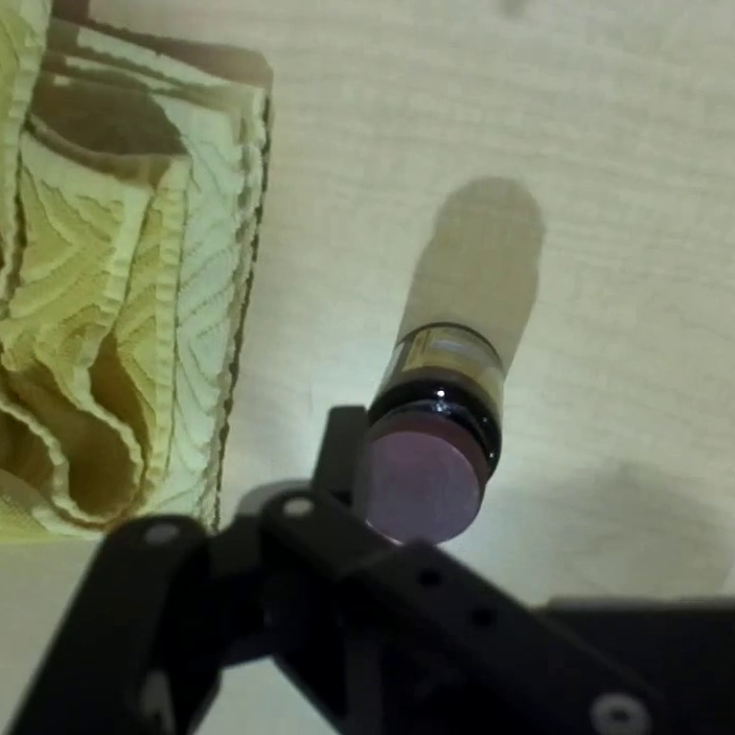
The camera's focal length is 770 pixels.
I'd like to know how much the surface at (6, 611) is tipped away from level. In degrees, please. 0
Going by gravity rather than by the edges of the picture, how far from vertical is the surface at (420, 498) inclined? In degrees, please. 86
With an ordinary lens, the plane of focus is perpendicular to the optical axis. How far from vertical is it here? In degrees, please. 67
